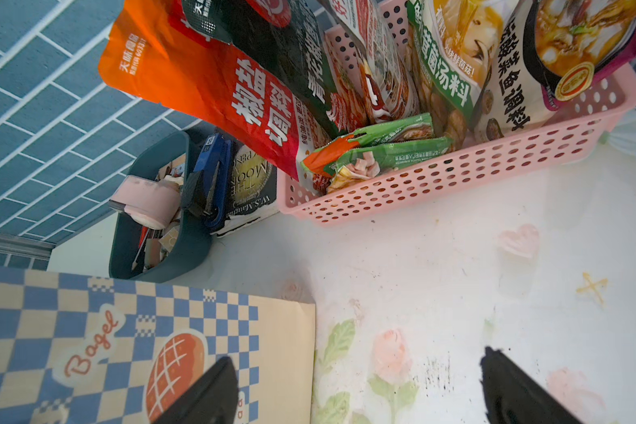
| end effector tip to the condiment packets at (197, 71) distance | 21.8 centimeters |
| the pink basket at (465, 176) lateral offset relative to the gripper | right: 11.9 centimeters |
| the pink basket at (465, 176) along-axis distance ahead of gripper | 21.8 centimeters |
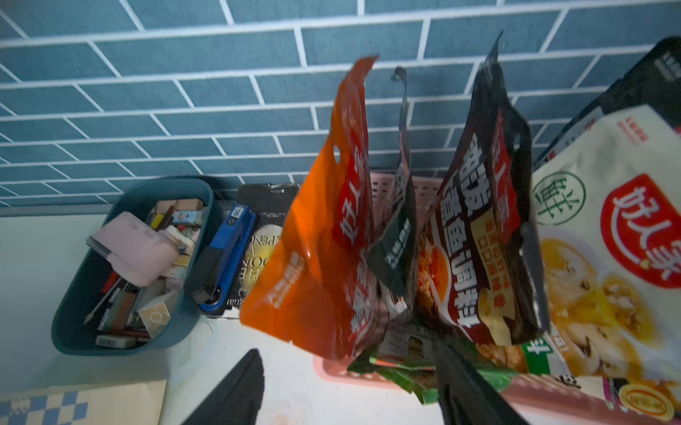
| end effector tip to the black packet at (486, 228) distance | 17.3 centimeters |
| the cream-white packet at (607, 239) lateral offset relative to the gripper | right: 21.5 centimeters |
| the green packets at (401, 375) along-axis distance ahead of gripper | 7.2 centimeters |
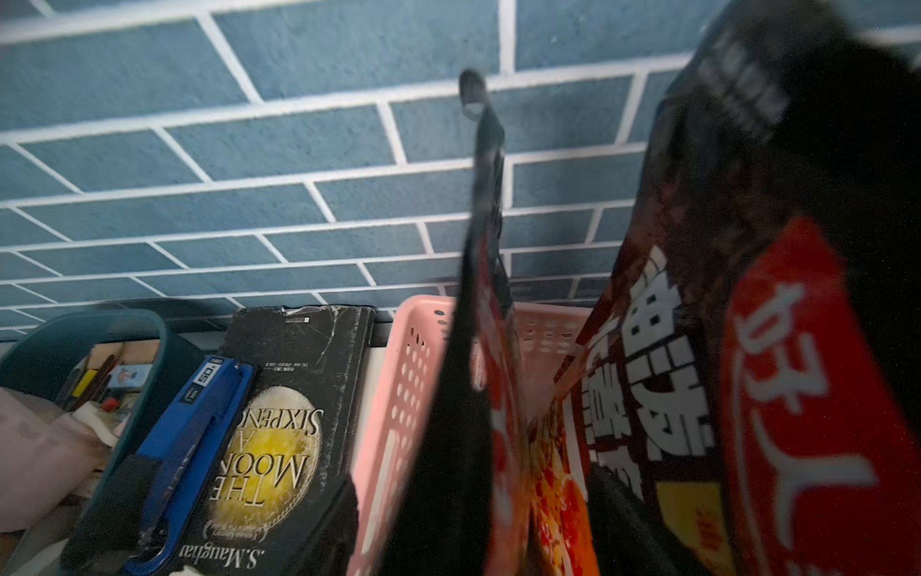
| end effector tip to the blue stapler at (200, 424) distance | 27.7 centimeters |
